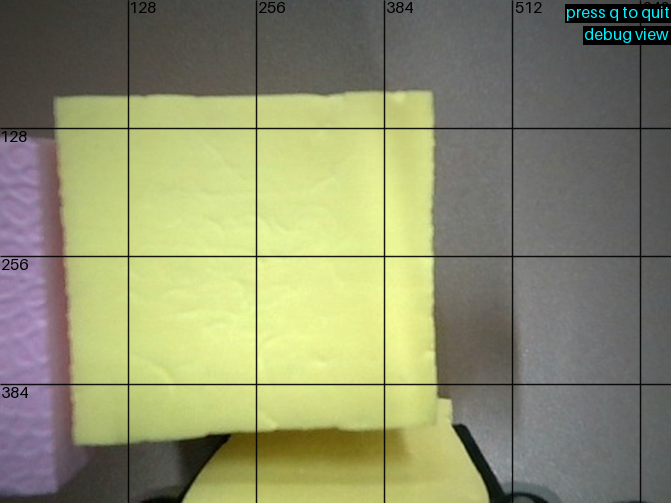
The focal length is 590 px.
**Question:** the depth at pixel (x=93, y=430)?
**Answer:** 4.1 in

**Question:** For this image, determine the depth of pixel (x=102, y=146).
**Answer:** 4.0 in

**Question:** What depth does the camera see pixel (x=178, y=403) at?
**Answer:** 4.0 in

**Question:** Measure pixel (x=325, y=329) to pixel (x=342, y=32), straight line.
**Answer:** 3.7 in

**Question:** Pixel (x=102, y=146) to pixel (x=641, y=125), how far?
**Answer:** 5.4 in

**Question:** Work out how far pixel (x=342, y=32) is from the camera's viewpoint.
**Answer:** 6.3 in

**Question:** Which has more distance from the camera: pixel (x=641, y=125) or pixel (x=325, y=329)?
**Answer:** Pixel (x=641, y=125)

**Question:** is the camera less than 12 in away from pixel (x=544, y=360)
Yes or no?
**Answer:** Yes

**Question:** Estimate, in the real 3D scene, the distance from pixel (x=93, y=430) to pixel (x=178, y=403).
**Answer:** 0.6 in

